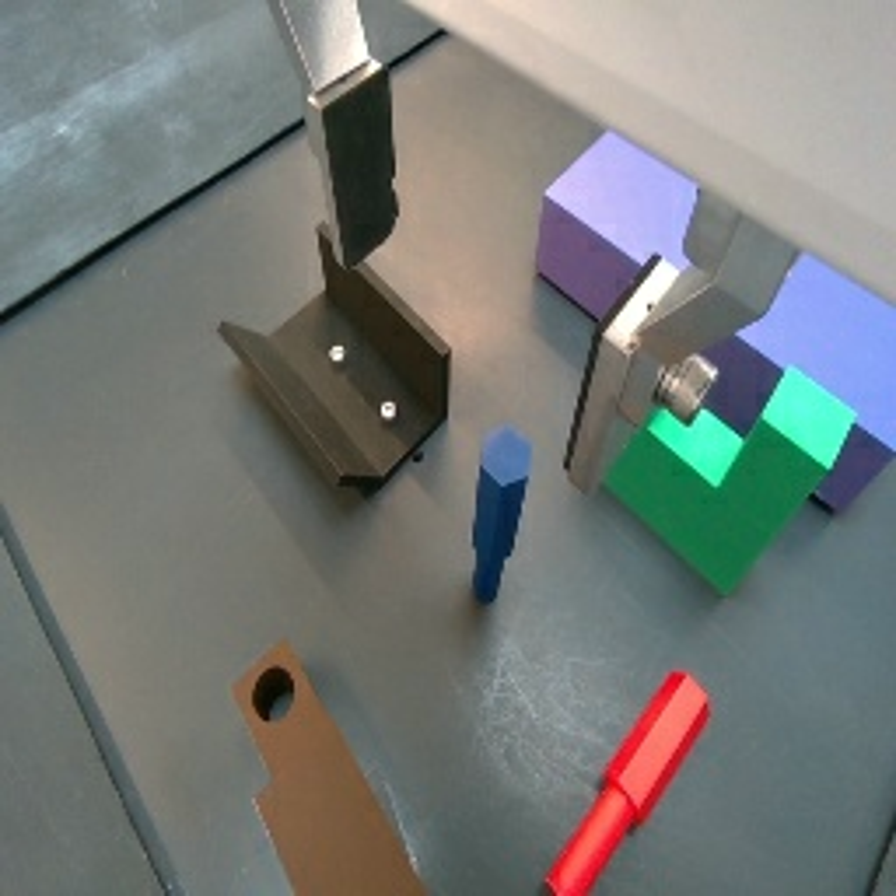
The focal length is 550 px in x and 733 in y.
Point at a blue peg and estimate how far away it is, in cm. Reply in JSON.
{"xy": [502, 512], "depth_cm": 23.0}
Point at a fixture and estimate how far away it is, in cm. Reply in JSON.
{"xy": [348, 372], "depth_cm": 36.3}
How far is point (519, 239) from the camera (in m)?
0.428
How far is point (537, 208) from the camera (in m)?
0.445
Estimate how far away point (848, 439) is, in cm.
29.3
